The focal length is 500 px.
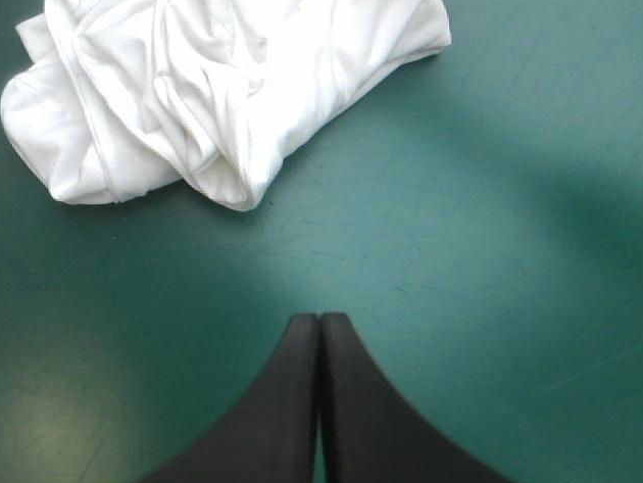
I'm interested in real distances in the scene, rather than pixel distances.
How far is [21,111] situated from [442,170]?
10.26 inches

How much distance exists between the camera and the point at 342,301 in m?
0.318

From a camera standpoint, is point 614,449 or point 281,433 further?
point 614,449

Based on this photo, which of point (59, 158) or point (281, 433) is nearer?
point (281, 433)

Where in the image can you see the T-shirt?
(220, 78)

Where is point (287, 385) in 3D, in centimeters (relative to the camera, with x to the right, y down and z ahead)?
(-0.6, 2.4, 8.6)

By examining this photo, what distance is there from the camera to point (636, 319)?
1.127 ft

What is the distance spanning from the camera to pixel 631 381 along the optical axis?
1.115 ft

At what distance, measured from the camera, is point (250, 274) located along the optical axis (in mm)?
311

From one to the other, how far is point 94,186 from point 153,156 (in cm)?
3.8

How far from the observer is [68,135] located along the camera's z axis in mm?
300

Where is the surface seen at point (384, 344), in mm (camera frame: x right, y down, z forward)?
(39, 64, 319)

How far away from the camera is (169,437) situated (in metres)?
0.301

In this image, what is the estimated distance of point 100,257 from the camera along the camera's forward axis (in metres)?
0.301

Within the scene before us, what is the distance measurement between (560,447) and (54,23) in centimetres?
40.7

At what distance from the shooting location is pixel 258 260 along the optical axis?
1.026 ft

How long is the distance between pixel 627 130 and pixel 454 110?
123mm
